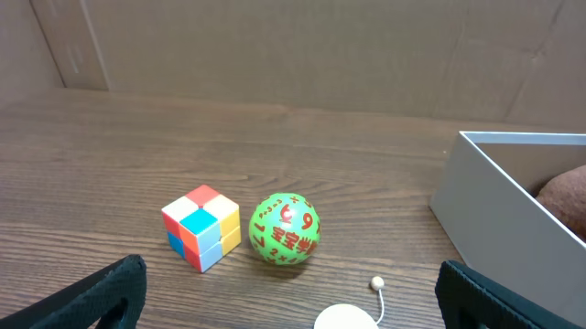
<question>left or right for the brown plush toy</question>
<answer>right</answer>
<question>How far to the left or right of where the gripper is pointing is the multicoloured cube? A rough figure will do. Don't use digits.</question>
<answer>eight centimetres left</answer>
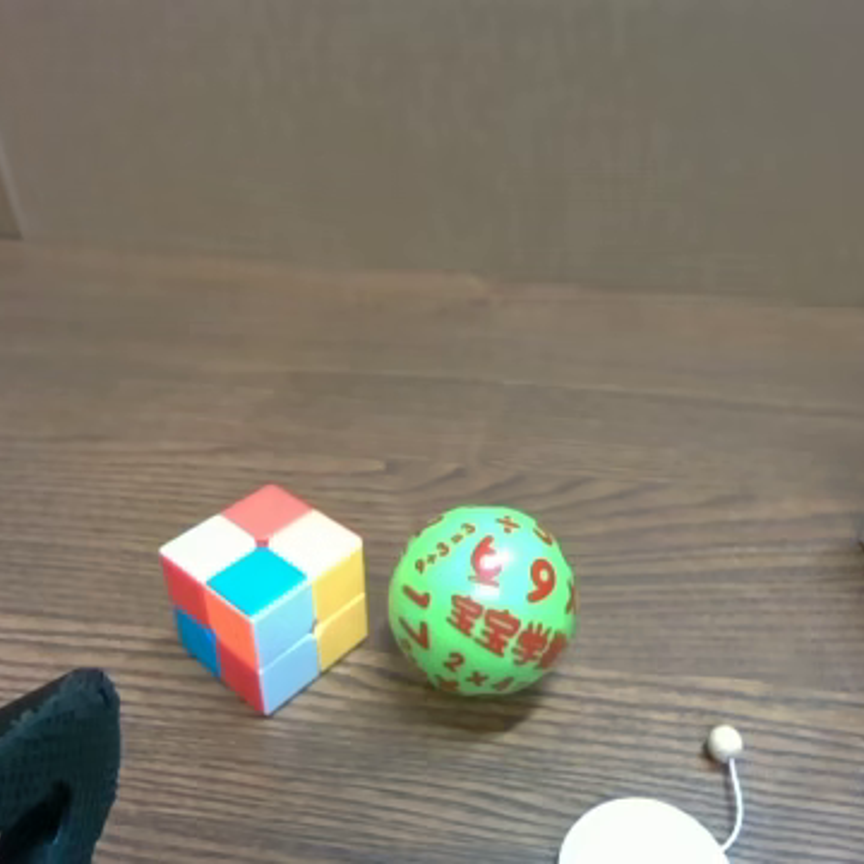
<question>left or right for the multicoloured cube</question>
<answer>left</answer>
